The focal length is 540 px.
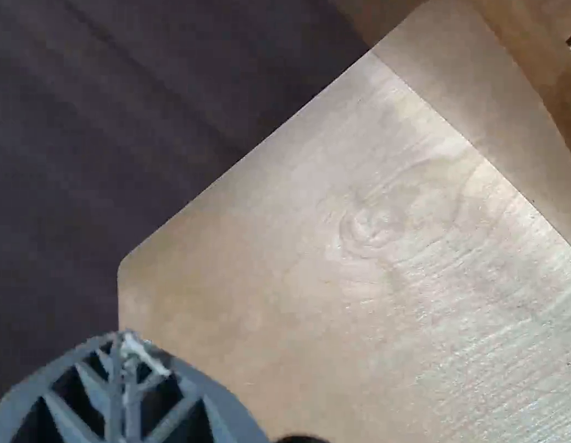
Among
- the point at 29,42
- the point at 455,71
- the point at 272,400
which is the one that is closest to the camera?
the point at 455,71

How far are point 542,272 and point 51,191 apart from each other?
0.941 metres

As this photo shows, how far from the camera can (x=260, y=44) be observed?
97.8 centimetres

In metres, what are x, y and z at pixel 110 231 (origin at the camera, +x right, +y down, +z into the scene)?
(-0.366, 0.026, 1.122)

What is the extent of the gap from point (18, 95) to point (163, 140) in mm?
295

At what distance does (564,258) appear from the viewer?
32.2 cm

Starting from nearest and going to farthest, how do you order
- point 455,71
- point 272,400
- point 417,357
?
point 455,71
point 417,357
point 272,400

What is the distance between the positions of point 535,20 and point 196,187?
3.256 feet

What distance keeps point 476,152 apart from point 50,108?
2.613 ft

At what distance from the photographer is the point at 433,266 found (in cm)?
37.4

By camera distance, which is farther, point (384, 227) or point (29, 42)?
point (29, 42)

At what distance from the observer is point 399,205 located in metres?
0.418

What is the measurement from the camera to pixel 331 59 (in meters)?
1.029

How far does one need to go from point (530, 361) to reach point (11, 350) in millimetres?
1282

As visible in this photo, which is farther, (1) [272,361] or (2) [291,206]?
(2) [291,206]

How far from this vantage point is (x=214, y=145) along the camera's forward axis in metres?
1.068

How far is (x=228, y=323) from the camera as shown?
1.512ft

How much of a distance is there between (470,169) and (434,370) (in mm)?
143

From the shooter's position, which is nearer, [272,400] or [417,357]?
[417,357]

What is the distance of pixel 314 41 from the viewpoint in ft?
3.287

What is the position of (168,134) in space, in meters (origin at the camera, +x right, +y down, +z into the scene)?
(-0.216, -0.171, 1.029)

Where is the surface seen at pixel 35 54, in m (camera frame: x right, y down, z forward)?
(-0.433, -0.302, 0.876)

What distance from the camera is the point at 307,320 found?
1.356 feet
